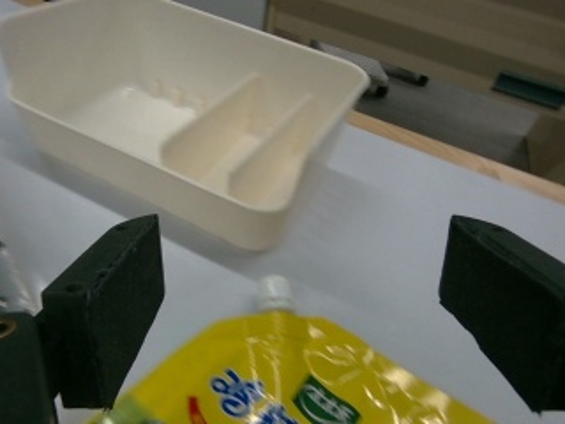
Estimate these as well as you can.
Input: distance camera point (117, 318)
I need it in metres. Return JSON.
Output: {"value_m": 0.069}
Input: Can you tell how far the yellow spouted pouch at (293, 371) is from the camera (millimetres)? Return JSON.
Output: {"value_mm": 195}
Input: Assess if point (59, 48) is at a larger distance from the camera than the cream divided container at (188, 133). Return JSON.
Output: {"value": true}
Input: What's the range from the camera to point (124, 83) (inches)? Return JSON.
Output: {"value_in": 14.3}
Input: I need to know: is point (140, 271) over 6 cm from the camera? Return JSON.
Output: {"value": true}
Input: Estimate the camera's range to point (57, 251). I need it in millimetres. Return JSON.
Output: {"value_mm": 233}
